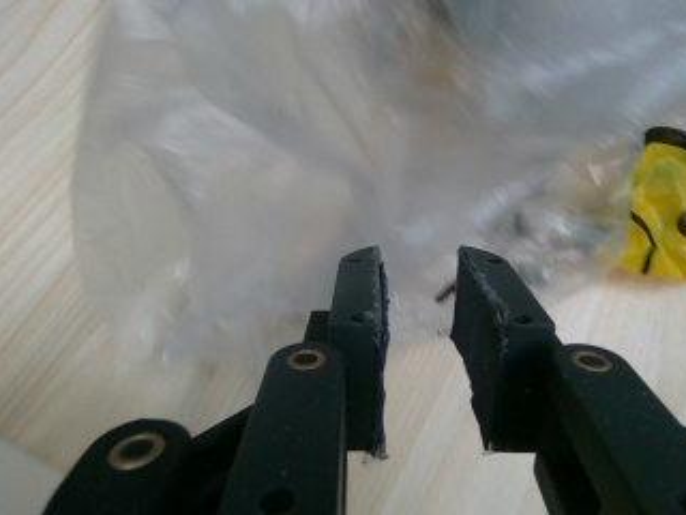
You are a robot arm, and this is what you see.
* **sensor-to-surface at (241, 76) distance (inches):** 8.0
* **viewer distance to the surface at (575, 400) (inches):** 2.4
* **the surface at (466, 181) distance from viewpoint (inches):** 7.2
* **the surface at (269, 183) distance from viewpoint (inches):** 7.4
* **the surface at (406, 247) depth (from camera) (inches):** 7.0
* **sensor-to-surface at (20, 398) distance (inches):** 6.6
* **estimated depth of the surface at (620, 301) (inches):** 6.7
* **3D dist the surface at (269, 183) to the surface at (20, 398) (inches):** 4.5
